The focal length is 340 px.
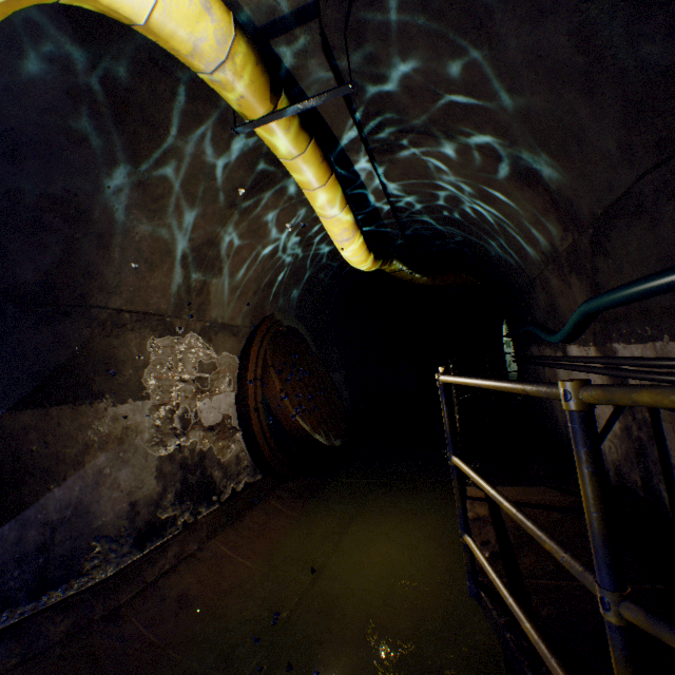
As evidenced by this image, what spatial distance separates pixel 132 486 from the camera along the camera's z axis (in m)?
3.46

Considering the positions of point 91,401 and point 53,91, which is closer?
point 53,91

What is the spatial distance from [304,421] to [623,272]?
457cm

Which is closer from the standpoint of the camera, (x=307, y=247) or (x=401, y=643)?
(x=401, y=643)

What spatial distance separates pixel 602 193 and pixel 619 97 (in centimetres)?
66

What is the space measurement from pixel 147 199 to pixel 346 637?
4.46 metres

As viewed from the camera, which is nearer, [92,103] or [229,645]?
[92,103]

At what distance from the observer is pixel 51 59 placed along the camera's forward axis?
2.29 m

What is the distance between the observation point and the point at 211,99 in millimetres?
2939

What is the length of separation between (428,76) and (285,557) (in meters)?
5.16

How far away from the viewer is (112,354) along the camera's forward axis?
3414mm

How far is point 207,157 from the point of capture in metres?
3.43

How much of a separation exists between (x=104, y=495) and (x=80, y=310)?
5.76 ft

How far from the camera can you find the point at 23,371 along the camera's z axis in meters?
2.85

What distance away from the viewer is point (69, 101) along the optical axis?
250 centimetres

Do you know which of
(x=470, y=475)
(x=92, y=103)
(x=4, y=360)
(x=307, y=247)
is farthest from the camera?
(x=307, y=247)

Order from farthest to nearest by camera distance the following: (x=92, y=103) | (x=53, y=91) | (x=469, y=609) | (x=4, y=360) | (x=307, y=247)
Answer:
(x=307, y=247), (x=469, y=609), (x=4, y=360), (x=92, y=103), (x=53, y=91)

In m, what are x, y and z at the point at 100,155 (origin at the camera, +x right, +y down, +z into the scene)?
(-2.00, -1.54, 2.85)

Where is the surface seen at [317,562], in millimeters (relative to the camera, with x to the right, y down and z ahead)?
(-230, 2651, 3973)

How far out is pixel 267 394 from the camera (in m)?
5.37

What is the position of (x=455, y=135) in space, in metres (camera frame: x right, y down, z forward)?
(1.15, -1.97, 3.30)

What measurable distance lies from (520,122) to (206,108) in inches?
104

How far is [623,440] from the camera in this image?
2.96m
